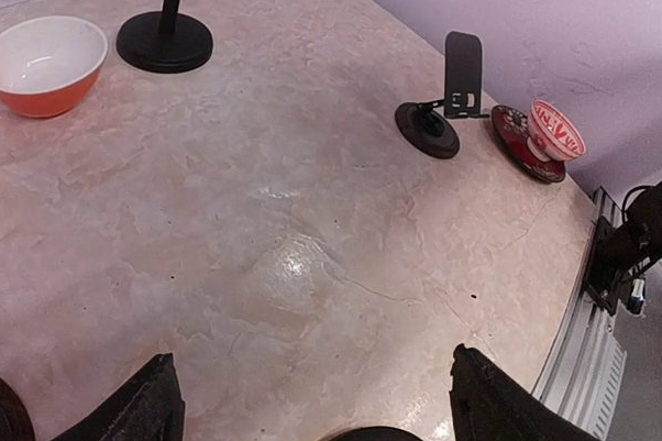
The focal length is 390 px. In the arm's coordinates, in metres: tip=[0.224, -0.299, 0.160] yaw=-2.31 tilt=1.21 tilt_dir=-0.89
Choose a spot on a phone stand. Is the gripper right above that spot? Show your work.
Phone stand: at (164, 41)
Spot straight below the gripper: (229, 424)
Gap right in the image: about -0.120 m
Gap up in the image: about 0.351 m
Image right, in the arm's axes = (cos(yaw), sin(yaw)) = (cos(-2.31), sin(-2.31)) = (-0.674, -0.739)
Image up, in the arm's axes = (-sin(yaw), cos(yaw)) = (0.739, -0.674)
Move = gap right * image right + gap up * image up = -0.120 * (-0.674, -0.739) + 0.351 * (0.739, -0.674) = (0.340, -0.148) m
Target = tip + move = (0.224, -0.299) + (0.340, -0.148) = (0.564, -0.447) m
Distance to move = sqrt(0.340^2 + (-0.148)^2) = 0.371 m
Lined up (within 0.02 m)? 0.371 >= 0.02, so no
